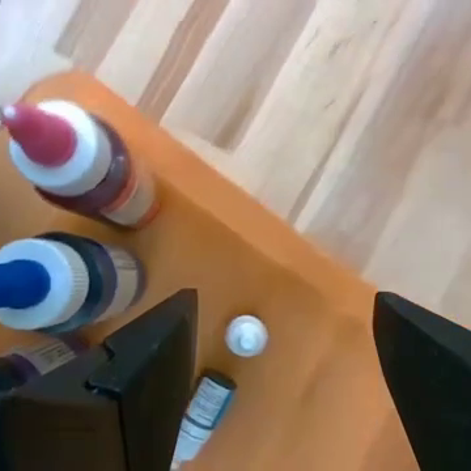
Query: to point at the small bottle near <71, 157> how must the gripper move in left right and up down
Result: 7 cm to the left and 3 cm up in the gripper's frame.
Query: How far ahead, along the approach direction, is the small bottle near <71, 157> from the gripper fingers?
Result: Close to 3 cm.
